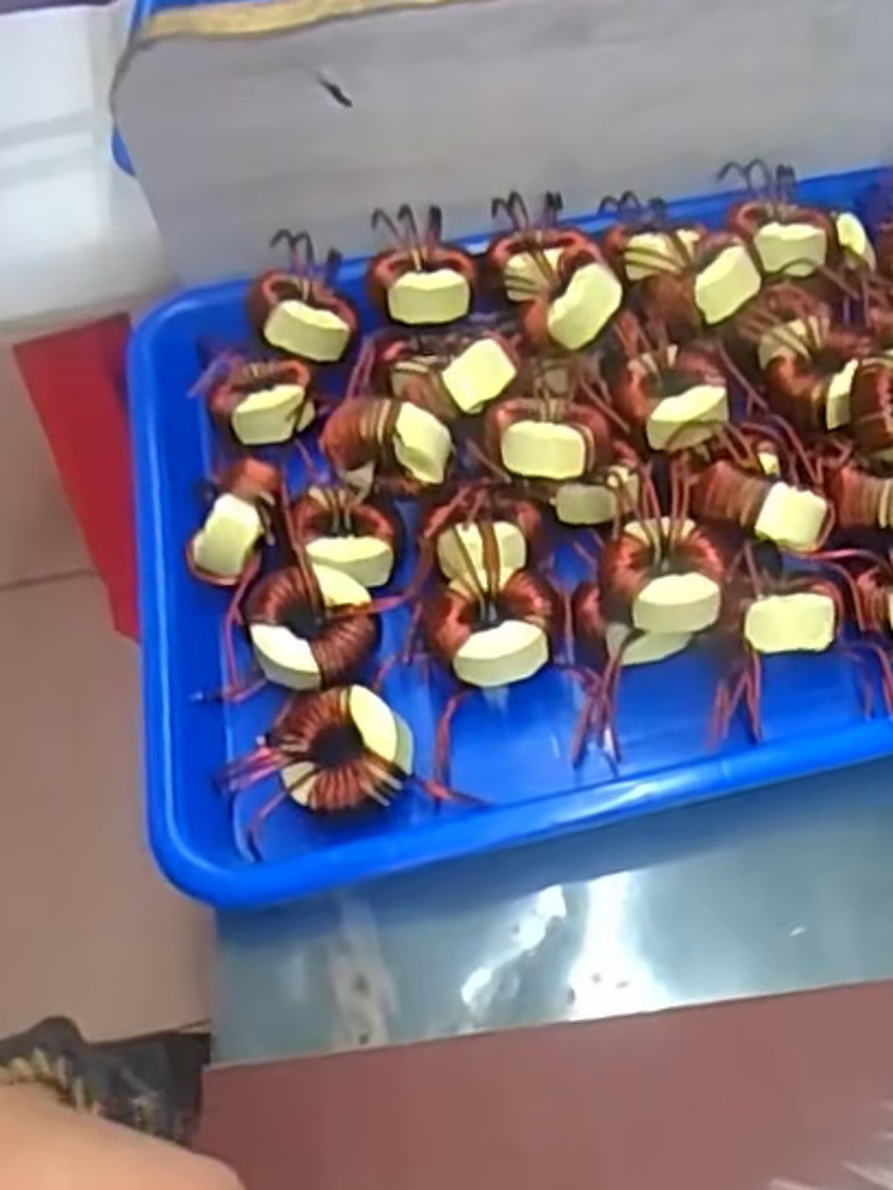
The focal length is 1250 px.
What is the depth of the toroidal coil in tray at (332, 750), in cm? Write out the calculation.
Endpoints: (267, 748), (413, 748)
True size ≈ 4.5 cm
Size in pixels = 413 - 267 = 146 px
Distance from the camera = focal length * true size / size in pixels = 1250 * 4.5 / 146 = 38.5 cm
